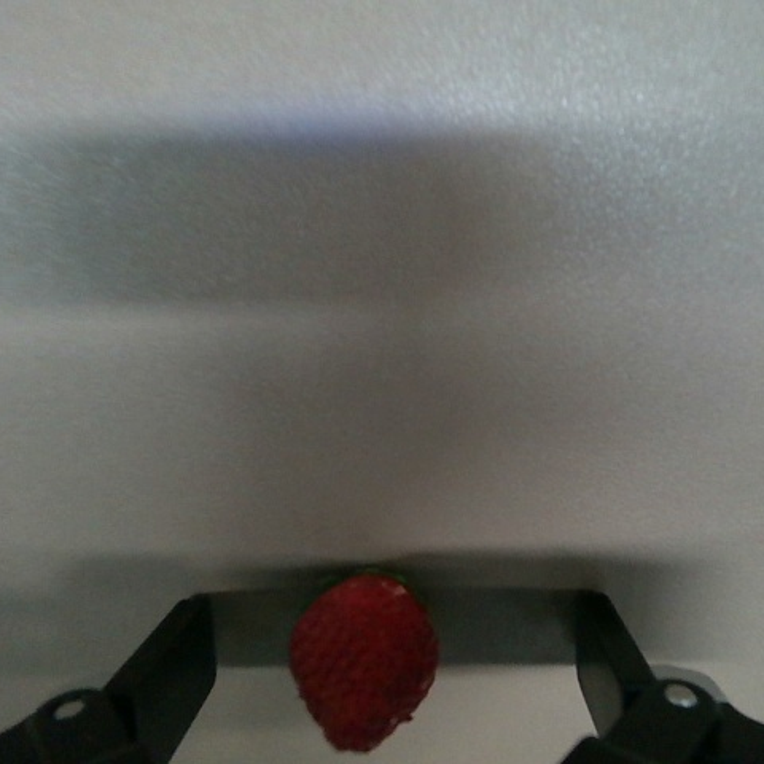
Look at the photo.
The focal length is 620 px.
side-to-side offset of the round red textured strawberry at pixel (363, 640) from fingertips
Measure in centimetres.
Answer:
Left by 0.4 centimeters
